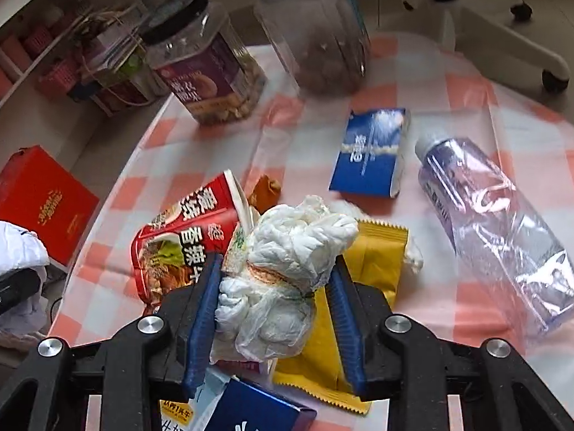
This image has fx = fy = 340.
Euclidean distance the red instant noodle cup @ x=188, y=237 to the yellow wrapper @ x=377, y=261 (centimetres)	12.6
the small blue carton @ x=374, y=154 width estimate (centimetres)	5.8
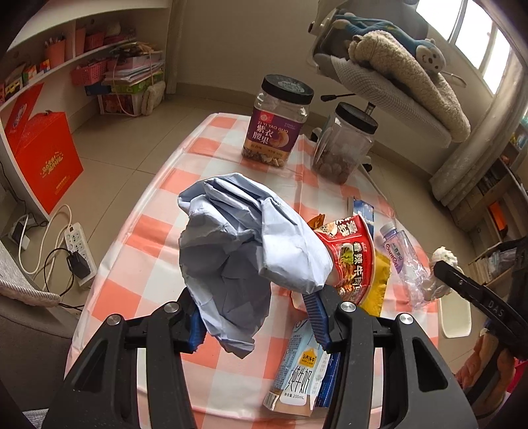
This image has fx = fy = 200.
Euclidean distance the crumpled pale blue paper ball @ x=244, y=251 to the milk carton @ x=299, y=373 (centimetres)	18.5
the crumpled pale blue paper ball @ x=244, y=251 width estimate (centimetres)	6.1
